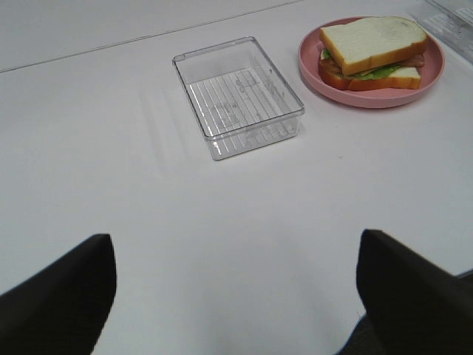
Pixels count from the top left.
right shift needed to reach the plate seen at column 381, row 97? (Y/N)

Y

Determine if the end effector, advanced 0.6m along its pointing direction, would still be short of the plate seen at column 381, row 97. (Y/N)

N

